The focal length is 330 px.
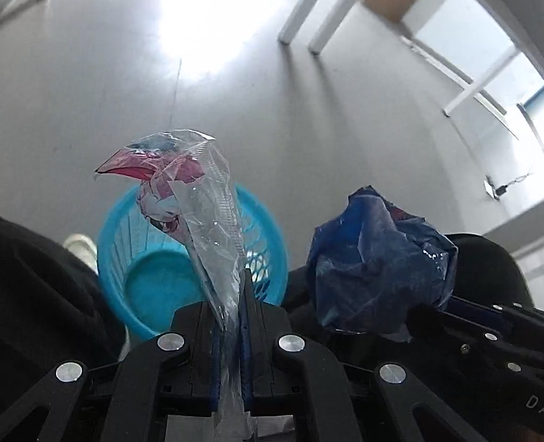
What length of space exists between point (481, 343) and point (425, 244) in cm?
5.7

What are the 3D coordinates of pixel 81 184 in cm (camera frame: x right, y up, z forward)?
(-42.6, 8.0, 63.6)

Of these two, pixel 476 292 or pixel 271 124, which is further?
pixel 271 124

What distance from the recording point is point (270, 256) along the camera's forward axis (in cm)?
50.0

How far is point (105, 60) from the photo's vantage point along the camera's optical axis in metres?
0.80

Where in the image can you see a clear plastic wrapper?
[209, 223]

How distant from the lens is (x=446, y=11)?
1.80 metres

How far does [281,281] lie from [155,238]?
11.28 inches

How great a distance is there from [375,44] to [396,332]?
1997 millimetres

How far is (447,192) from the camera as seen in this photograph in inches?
52.47

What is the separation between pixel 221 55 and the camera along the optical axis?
102.3 cm

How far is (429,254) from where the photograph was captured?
0.468 feet

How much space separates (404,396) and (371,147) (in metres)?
1.21

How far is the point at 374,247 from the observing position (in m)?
0.15

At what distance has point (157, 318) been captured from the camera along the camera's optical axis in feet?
1.94

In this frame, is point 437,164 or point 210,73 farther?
point 437,164

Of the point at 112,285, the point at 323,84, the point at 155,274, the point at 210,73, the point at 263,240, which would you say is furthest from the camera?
the point at 323,84

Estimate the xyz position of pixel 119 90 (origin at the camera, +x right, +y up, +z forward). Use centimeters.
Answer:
(-41.6, 36.2, 77.8)
